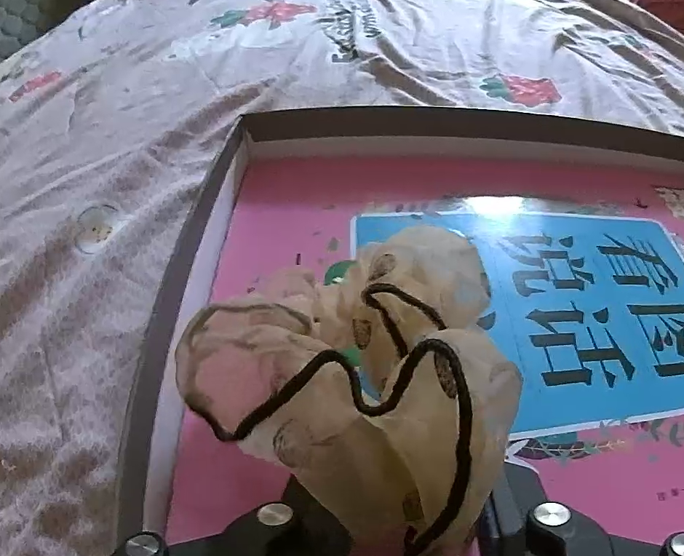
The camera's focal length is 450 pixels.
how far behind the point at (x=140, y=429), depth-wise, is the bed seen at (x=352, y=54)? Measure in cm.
22.7 cm.

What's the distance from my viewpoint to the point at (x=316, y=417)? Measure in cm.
8.0 cm.

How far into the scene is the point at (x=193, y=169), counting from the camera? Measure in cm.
23.6 cm.

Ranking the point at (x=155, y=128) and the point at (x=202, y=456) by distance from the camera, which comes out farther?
The point at (x=155, y=128).

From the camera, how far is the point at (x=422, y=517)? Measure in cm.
7.6 cm.

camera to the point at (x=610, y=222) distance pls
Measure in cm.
19.9 cm.

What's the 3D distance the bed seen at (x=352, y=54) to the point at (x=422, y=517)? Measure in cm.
34.9 cm.

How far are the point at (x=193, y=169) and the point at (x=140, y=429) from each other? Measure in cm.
16.1 cm.

